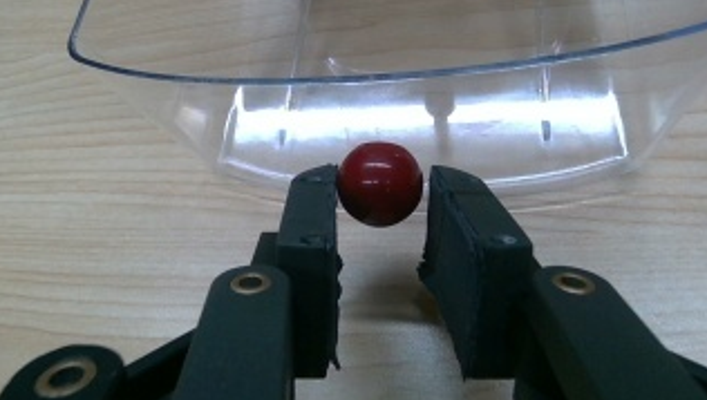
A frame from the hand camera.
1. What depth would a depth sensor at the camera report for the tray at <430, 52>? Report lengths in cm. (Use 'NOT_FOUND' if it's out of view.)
It's 16.2 cm away.
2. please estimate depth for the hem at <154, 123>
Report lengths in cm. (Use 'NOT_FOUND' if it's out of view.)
NOT_FOUND
